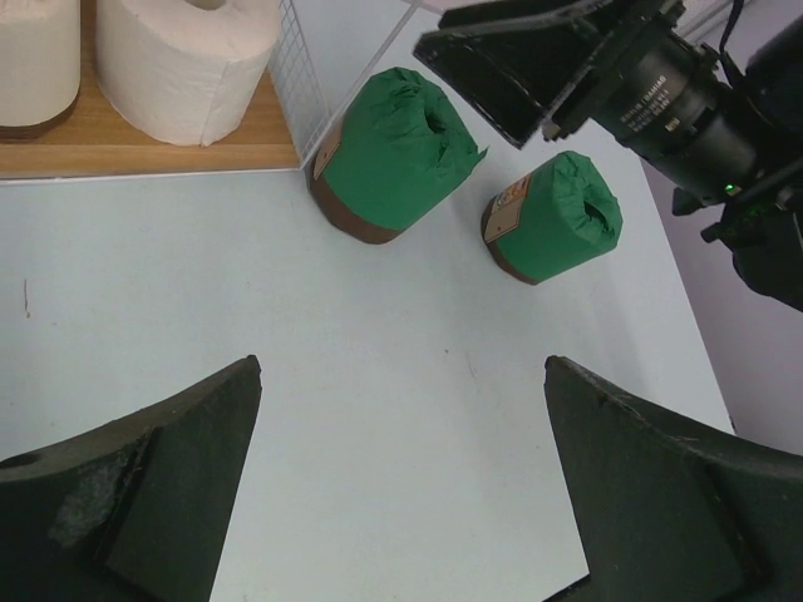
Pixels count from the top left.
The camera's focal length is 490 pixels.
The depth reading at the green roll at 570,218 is 48.1cm.
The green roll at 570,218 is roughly 14.1cm across.
